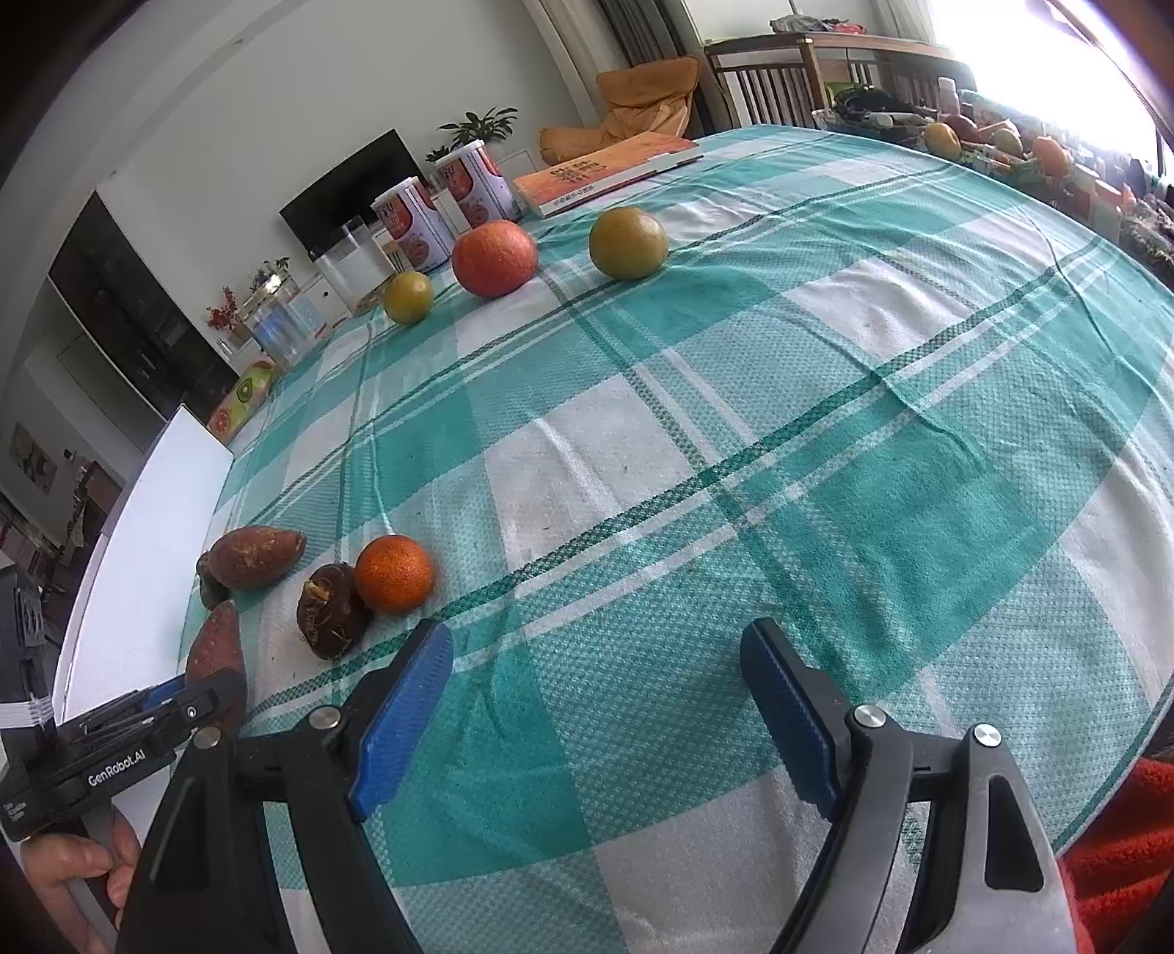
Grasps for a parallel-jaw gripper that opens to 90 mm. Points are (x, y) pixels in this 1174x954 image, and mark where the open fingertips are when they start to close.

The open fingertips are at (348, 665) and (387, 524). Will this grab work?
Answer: No

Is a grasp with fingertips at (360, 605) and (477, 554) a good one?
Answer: No

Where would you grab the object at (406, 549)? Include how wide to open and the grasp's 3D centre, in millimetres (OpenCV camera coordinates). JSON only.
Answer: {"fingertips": [[371, 640], [440, 529]], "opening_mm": 55, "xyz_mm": [-78, 32, 171]}

